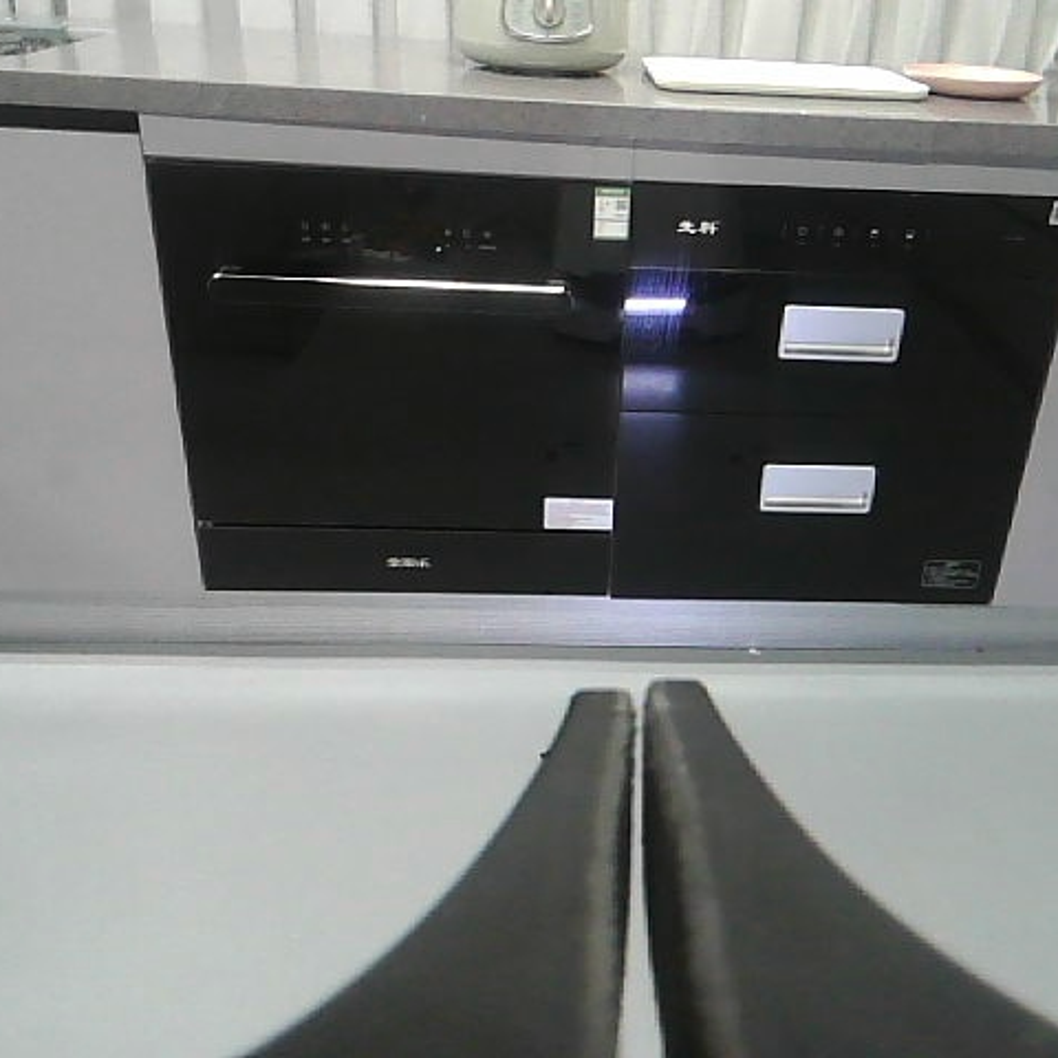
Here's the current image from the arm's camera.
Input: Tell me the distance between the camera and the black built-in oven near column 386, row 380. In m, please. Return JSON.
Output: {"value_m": 1.459}
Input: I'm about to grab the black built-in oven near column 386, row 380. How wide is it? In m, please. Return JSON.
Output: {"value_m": 0.581}
